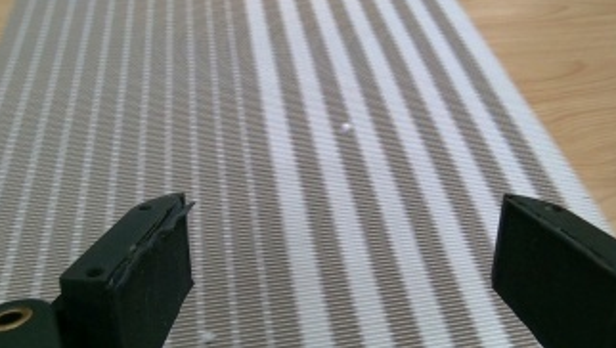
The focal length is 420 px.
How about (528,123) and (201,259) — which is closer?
(201,259)

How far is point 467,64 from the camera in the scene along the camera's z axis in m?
0.260

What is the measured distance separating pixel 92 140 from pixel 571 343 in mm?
210

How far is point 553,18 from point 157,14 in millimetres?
271

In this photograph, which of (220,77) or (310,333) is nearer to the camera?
(310,333)

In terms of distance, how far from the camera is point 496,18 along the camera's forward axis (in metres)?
0.292

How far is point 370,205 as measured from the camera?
7.58 inches

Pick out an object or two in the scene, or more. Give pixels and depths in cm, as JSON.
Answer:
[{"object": "mat", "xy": [284, 109], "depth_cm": 22.6}]

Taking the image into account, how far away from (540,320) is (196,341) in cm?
11.8

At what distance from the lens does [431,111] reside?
9.14 inches

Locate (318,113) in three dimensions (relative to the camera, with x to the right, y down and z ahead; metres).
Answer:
(0.006, -0.032, 0.227)

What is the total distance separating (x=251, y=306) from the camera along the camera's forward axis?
161 mm

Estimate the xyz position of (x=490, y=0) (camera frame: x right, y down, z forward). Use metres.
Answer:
(0.132, -0.125, 0.305)

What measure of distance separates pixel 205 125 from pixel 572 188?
188 mm

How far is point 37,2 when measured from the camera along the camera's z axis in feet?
0.897

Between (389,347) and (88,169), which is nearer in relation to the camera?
(389,347)

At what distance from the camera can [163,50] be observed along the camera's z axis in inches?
9.87

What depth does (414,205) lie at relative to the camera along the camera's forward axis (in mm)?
194
